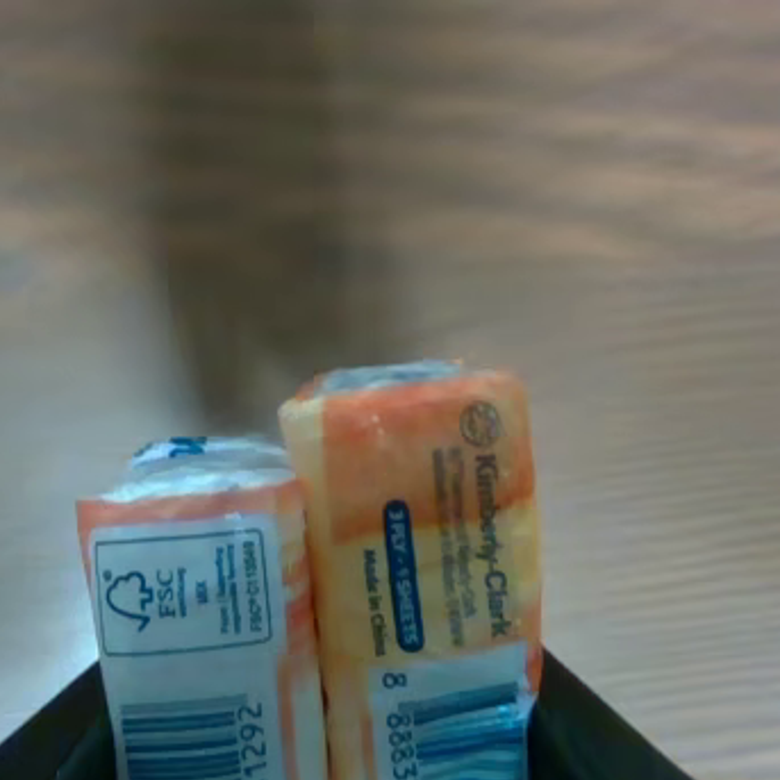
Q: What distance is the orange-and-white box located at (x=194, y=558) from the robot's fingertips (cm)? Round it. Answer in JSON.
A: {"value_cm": 3}
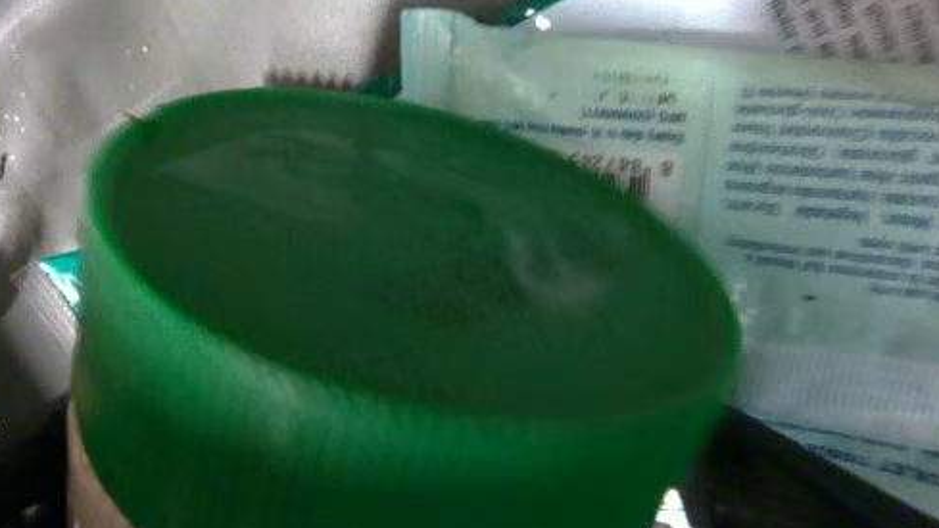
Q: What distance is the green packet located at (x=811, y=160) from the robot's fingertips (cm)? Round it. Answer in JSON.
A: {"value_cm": 7}
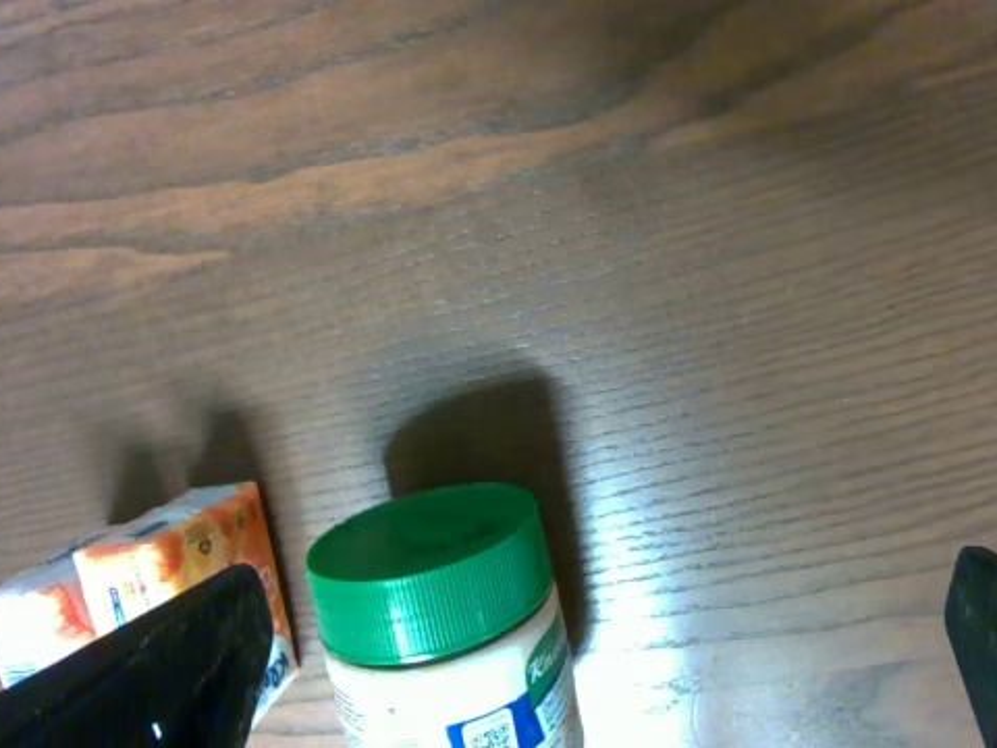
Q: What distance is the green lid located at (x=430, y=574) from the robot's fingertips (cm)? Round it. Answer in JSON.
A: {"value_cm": 8}
